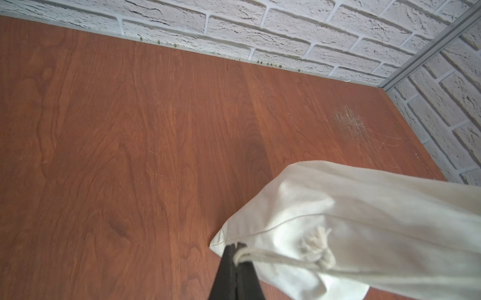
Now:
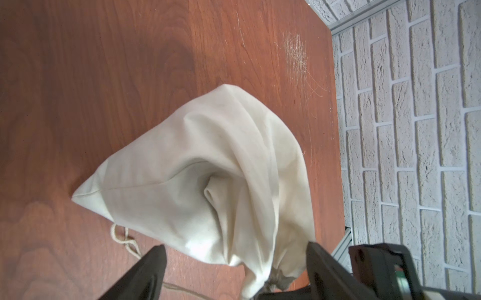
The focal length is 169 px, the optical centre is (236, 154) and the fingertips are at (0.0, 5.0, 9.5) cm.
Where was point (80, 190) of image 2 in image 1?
[213, 241]
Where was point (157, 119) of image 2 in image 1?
[249, 193]
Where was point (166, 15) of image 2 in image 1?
[247, 132]
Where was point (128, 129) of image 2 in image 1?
[233, 202]
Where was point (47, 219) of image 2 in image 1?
[198, 259]
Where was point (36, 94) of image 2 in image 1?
[195, 188]
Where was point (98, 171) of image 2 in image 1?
[222, 229]
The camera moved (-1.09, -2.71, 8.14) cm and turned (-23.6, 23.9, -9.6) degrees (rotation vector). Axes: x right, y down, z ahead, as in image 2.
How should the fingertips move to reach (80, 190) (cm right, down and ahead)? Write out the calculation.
Match in image 1: (213, 241)
Lens distortion: small
Corrected for the turn = (213, 241) rotated by (23.6, -23.9, 9.6) degrees = (129, 160)
Parallax in x = 129 − 80 = 49 px
Pixels from centre = 129 − 236 = -107 px
Depth = (focal length × move right − pixels from centre × move ahead) ÷ parallax = (169 × (-1.09) − (-107) × 8.14) ÷ 49 = (-184.21 − (-870.98)) ÷ 49 = 686.77 ÷ 49 = 14.0 cm
Right of the camera ≈ -13.0 cm
Down from the camera ≈ 2.8 cm
From the fingertips = (right, down, depth) − fingertips = (-13.0, 2.8, 14.0) − (0.0, 5.0, 9.5) = (-13.0, -2.2, 4.5) cm
Between the fingers? no
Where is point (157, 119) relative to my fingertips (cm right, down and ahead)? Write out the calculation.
Match in image 1: (249, 193)
Lens distortion: small, but non-square pixels can throw off triangulation
Depth by eye ≈ 19.0 cm
Right of the camera ≈ -8.9 cm
Down from the camera ≈ -3.7 cm
From the fingertips = (right, down, depth) − fingertips = (-8.9, -3.7, 19.0) − (0.0, 5.0, 9.5) = (-8.9, -8.7, 9.5) cm
Between the fingers? no
